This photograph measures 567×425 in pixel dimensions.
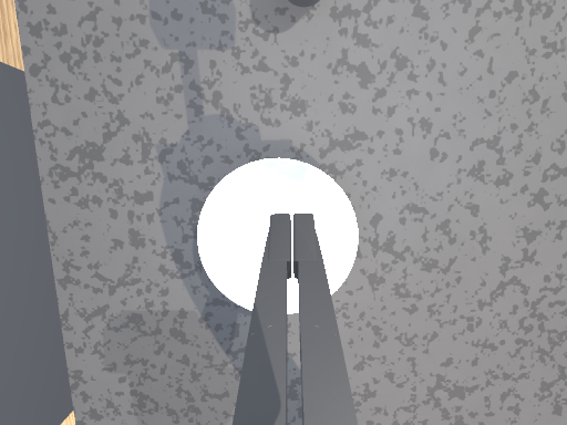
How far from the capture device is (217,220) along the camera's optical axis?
20.6cm

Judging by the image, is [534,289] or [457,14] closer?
[457,14]

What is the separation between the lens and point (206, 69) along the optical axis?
0.209 m

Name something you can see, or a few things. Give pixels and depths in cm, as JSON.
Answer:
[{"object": "bowl", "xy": [248, 219], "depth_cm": 22.4}]

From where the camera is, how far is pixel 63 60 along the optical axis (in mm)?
208

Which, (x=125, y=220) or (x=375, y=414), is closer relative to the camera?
(x=125, y=220)

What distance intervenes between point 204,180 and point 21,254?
51.9 centimetres

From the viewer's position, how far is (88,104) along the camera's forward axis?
213mm

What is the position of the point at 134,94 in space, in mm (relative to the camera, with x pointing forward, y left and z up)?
(212, 131, 104)

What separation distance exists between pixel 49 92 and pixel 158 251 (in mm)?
168

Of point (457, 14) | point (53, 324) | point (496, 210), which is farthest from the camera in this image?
point (53, 324)

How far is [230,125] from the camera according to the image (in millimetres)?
216

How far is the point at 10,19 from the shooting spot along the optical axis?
0.877m

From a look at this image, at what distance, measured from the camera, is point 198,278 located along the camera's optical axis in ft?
0.775

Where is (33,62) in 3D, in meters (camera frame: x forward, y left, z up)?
(0.209, 0.216, 0.130)

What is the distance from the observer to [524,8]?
20.2 centimetres

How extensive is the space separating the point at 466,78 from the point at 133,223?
1.074ft

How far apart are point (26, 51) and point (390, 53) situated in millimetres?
313
